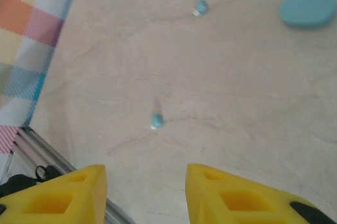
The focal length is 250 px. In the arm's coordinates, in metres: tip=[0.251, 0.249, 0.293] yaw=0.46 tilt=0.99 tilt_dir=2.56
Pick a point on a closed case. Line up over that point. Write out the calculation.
Closed case: pixel (307, 10)
Going straight down, the gripper lands at: (286, 172)
Error right in the picture ≈ 0.062 m
Error up in the picture ≈ 0.184 m
Picture right, in the arm's axes = (cos(yaw), sin(yaw)) = (cos(0.46), sin(0.46)) = (0.896, 0.444)
Picture up, in the arm's axes = (-sin(yaw), cos(yaw)) = (-0.444, 0.896)
Move = error right × picture right + error up × picture up = 0.062 × (0.896, 0.444) + 0.184 × (-0.444, 0.896) = (-0.026, 0.192) m
Goal = tip + move = (0.251, 0.249) + (-0.026, 0.192) = (0.225, 0.441) m
Length of the move = √((-0.026)² + 0.192²) = 0.194 m
Lined up before moving (within 0.02 m)? 0.194 ≥ 0.02, so no
